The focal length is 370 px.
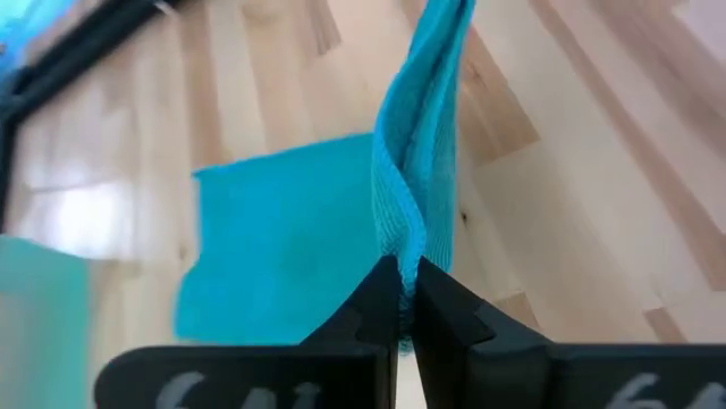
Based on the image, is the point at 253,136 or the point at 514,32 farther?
the point at 253,136

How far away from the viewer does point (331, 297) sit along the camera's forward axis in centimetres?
23.4

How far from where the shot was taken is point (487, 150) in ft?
0.72

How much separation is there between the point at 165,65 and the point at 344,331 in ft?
1.48

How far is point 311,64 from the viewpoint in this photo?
307 millimetres

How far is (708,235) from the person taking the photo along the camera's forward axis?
0.539 feet

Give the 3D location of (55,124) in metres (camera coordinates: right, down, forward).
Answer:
(-0.418, -0.112, 0.487)

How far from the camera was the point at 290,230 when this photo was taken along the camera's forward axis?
0.862ft

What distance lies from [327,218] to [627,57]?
0.657ft

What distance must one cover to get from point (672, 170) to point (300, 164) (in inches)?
8.80

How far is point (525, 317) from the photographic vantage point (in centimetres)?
18.6

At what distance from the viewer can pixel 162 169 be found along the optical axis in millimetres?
355

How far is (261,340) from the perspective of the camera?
0.25 m

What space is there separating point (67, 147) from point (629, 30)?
1.904ft

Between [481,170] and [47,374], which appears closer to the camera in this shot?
[481,170]

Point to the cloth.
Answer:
(414, 170)

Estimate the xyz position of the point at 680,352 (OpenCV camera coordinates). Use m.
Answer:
(0.029, 0.014, 0.034)
